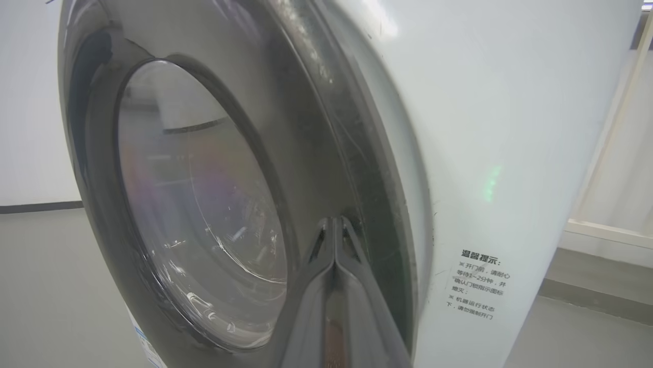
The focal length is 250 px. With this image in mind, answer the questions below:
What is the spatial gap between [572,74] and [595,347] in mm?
871

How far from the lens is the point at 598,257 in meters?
0.804

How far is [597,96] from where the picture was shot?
0.366 feet

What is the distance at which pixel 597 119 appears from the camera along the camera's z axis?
0.114 m

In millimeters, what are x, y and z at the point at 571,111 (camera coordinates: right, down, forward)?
(124, -47, 119)

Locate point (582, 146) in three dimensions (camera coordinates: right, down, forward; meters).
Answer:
(0.132, -0.030, 0.121)

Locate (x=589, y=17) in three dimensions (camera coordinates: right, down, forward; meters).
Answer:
(0.122, -0.086, 0.104)

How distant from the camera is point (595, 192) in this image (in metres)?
0.828

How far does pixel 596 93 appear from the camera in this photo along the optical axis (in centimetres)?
11.1

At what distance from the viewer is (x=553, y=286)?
803mm

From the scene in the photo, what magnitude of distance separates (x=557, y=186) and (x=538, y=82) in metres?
0.056

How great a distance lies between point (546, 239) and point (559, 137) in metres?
0.058

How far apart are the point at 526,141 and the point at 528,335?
0.764 metres

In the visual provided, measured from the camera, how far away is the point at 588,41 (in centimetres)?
10.7

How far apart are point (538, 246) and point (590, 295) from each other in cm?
100.3

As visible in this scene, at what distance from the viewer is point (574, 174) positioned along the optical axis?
4.97 inches

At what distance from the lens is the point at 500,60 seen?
12.7cm
